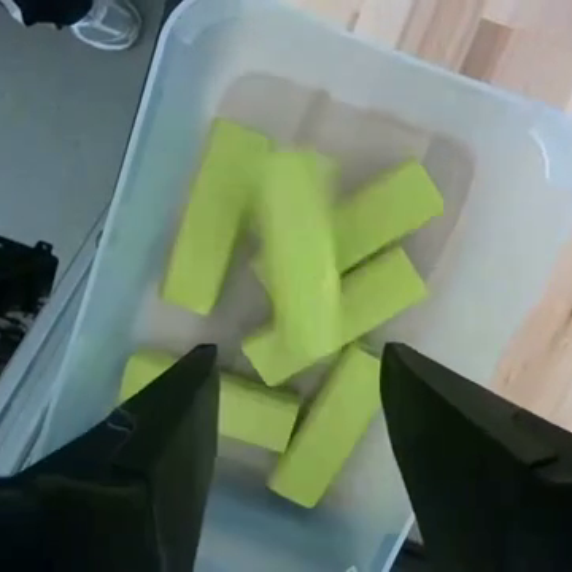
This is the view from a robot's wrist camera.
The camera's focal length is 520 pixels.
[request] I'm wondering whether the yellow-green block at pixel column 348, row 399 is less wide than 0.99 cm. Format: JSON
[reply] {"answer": false}
